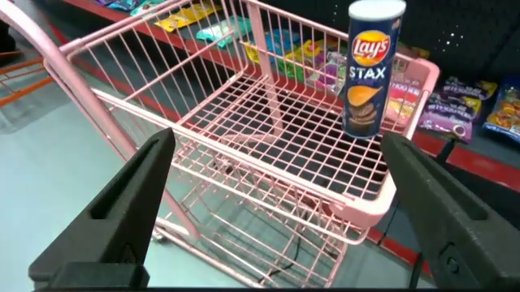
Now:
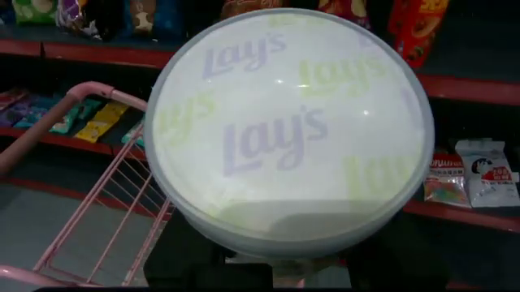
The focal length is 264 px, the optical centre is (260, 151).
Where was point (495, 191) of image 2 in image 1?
out of view
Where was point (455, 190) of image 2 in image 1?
out of view
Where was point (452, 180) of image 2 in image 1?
out of view
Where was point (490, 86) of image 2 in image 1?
out of view
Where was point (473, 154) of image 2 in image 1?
out of view
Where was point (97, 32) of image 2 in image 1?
out of view
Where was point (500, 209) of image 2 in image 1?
out of view
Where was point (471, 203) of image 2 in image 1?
out of view
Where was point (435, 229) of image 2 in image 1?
out of view
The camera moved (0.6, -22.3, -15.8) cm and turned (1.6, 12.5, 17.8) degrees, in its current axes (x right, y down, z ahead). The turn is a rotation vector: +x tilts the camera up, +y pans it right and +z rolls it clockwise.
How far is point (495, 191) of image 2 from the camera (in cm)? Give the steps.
Same point in image 1: out of view, so can't triangulate
Estimated depth ≈ 76.5 cm
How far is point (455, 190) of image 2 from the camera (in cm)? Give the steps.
Same point in image 1: out of view, so can't triangulate
Estimated depth ≈ 77.6 cm
